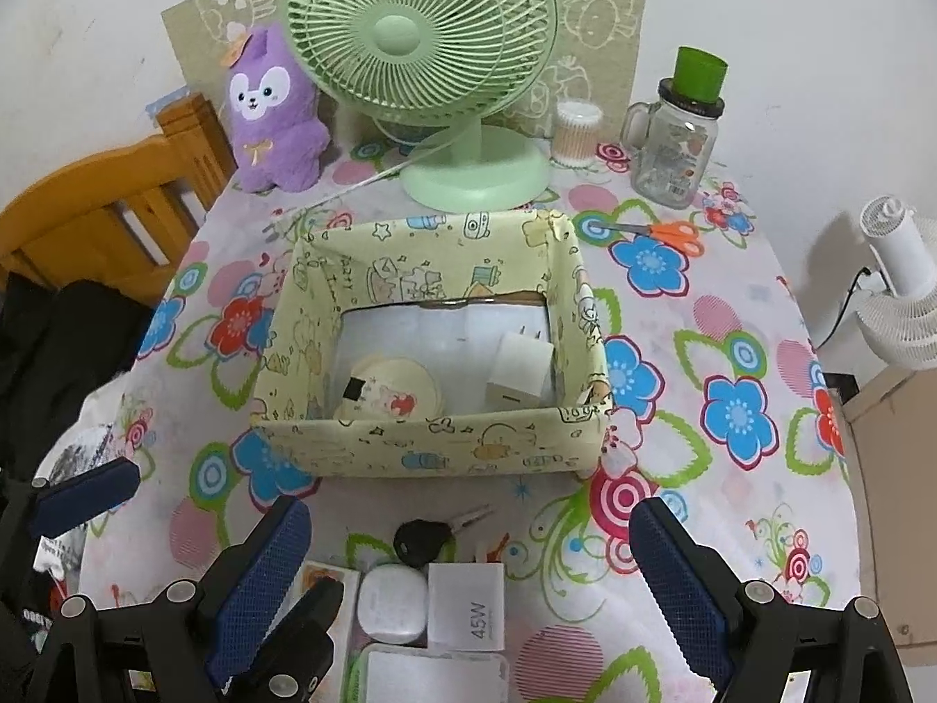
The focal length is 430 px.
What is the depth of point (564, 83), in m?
0.43
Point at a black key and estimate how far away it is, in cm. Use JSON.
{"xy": [424, 539], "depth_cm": 27.6}
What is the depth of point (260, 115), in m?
0.38
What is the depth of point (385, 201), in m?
0.45
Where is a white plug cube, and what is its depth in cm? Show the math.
Pixel: (518, 372)
Endpoints: (492, 368), (545, 380)
Size in the image = √((545 - 492)² + (380 - 368)²) = 54 px
Real size ≈ 3.9 cm
Depth = focal length × real size / size in the image = 430 × 3.9 / 54 = 31.1 cm
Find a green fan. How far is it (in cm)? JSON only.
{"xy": [420, 49], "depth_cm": 23.6}
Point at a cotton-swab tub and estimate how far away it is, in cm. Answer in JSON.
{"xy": [577, 132], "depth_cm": 42.4}
